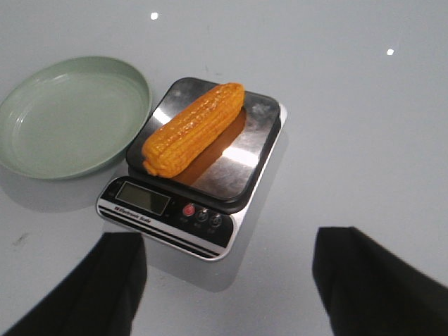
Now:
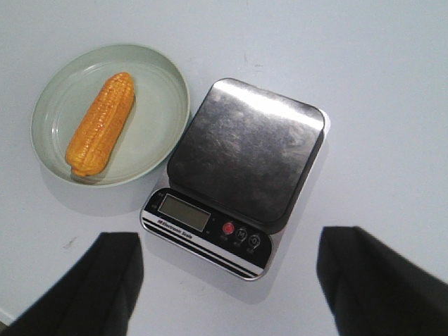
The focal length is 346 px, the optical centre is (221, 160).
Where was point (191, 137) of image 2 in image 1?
[151, 127]
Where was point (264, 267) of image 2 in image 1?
[226, 246]
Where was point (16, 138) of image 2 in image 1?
out of view
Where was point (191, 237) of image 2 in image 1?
[149, 221]
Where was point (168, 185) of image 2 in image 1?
[127, 173]
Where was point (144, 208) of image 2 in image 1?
[100, 197]
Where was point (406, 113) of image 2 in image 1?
[357, 107]
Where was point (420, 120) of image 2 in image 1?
[371, 112]
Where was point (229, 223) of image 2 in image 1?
[190, 206]
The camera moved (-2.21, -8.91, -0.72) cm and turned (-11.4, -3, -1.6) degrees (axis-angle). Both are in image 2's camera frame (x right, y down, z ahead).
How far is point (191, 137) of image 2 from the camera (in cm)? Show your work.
Match in image 1: (151, 127)
Lens distortion: small
Without the rotation = (151, 127) rotated by (11.4, 3, 1.6) degrees = (169, 54)
Shift in y = 54 - 137 = -83 px
Pixels from centre = 54 - 160 = -106 px
Depth = (focal length × move down - pixels from centre × move ahead) / shift = (346 × (-8.91) - (-106) × (-0.72)) / (-83) = (-3082.86 - 76.32) / (-83) = -3159.18 / (-83) = 38.1 cm
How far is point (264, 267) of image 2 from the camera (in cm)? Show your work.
Match in image 1: (226, 246)
Lens distortion: small
Without the rotation = (226, 246) rotated by (11.4, 3, 1.6) degrees = (242, 176)
Shift in y = 176 - 267 = -91 px
Pixels from centre = 176 - 160 = 16 px
Depth = (focal length × move down - pixels from centre × move ahead) / shift = (346 × (-8.91) - 16 × (-0.72)) / (-91) = (-3082.86 - (-11.52)) / (-91) = -3071.34 / (-91) = 33.8 cm
